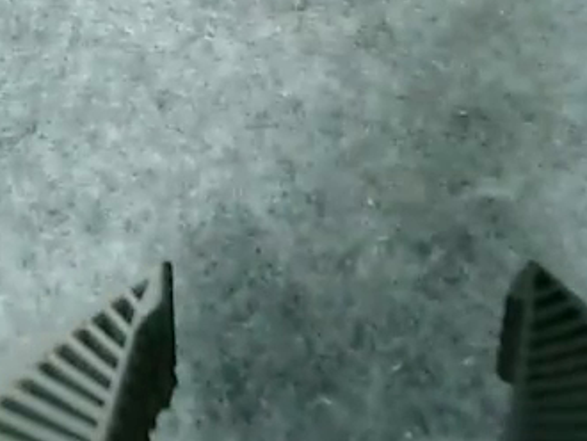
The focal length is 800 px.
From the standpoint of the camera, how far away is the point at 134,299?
0.376 ft

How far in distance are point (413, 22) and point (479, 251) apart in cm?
4.9

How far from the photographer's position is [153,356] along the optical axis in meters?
0.112

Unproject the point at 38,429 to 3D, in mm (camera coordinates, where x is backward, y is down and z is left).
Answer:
(-91, 23, 28)

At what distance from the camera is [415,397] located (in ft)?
0.503

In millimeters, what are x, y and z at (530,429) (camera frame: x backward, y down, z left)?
(-93, 23, -26)

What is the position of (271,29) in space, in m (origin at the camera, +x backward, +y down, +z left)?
(-0.164, -0.040, 0.005)

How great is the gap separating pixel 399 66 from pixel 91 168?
6.6cm

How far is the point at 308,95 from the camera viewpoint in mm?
163

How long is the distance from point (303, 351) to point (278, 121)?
0.045 meters

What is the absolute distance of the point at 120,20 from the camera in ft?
0.533

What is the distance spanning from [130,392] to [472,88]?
99mm

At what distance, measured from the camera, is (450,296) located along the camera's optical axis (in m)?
0.157

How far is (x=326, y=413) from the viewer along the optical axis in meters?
0.152

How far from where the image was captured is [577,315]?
11.3 centimetres

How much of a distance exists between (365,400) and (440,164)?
4.8 cm

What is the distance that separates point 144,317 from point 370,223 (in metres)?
0.061

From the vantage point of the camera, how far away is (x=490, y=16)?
0.167 meters
